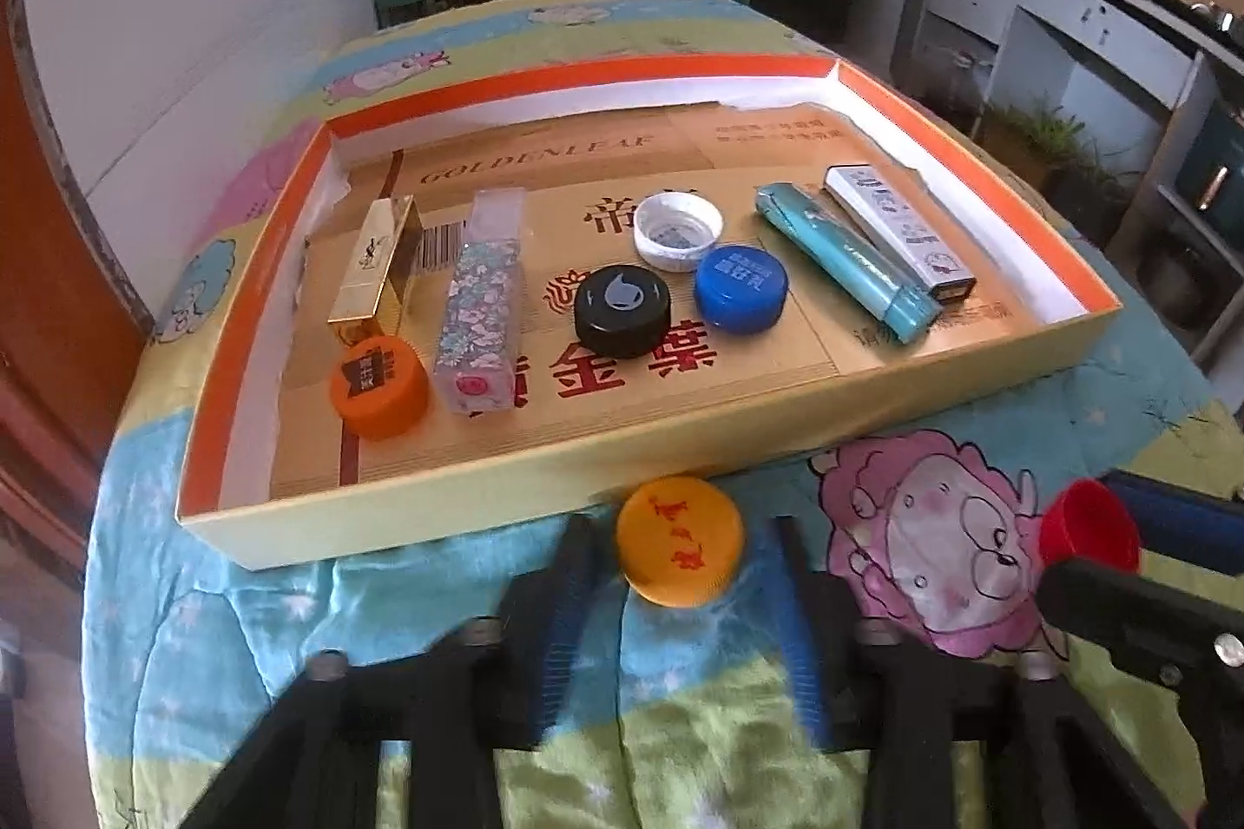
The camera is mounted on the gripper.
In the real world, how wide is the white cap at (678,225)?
30 mm
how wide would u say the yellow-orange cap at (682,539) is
29 mm
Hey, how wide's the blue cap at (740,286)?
30 mm
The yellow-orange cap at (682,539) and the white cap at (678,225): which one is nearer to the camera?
the yellow-orange cap
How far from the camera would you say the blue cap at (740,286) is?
160 mm
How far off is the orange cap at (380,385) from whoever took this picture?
130 mm
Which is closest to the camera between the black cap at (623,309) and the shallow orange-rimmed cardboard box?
the shallow orange-rimmed cardboard box
